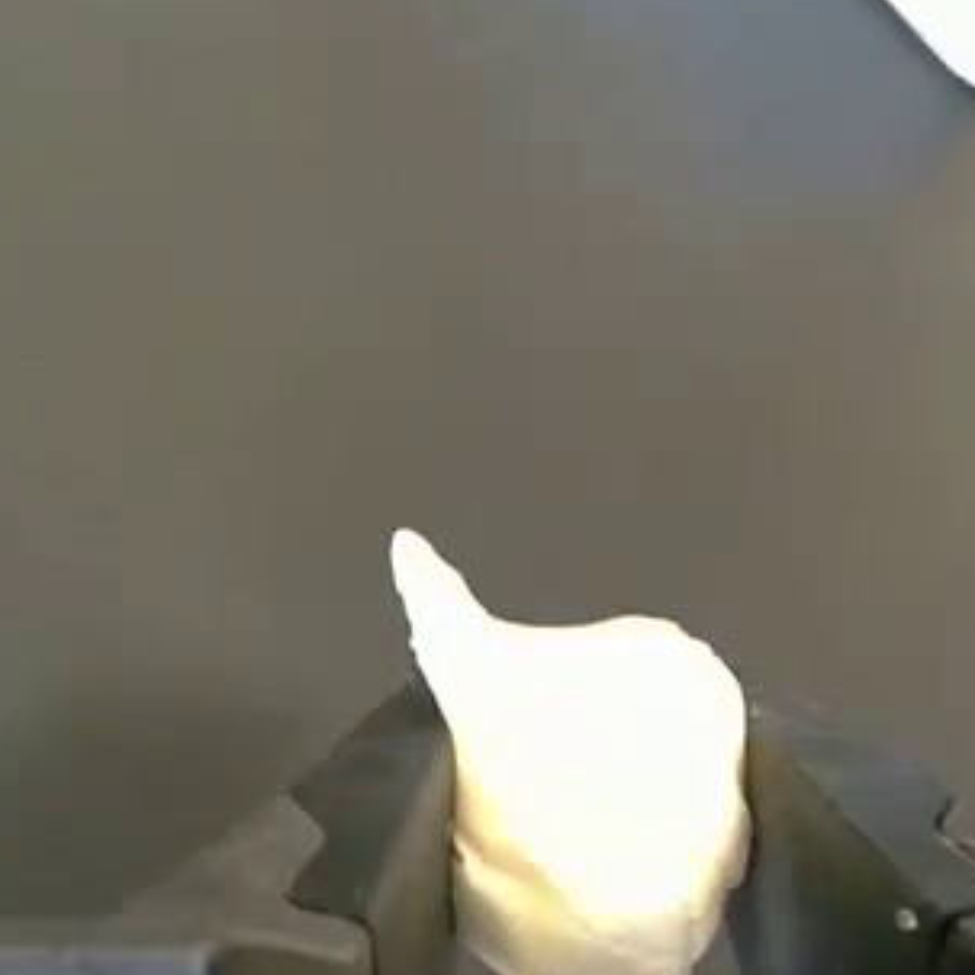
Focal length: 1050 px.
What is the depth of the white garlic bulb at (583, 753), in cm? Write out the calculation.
Real size: about 2.5 cm
Edge pixels: (455, 777), (743, 724)
Apparent size = sqrt((743 - 455)^2 + (777 - 724)^2) = 293 px
Distance from the camera = focal length * real size / apparent size = 1050 * 2.5 / 293 = 9.0 cm
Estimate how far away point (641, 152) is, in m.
0.254
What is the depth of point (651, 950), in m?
0.079
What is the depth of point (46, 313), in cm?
18.3
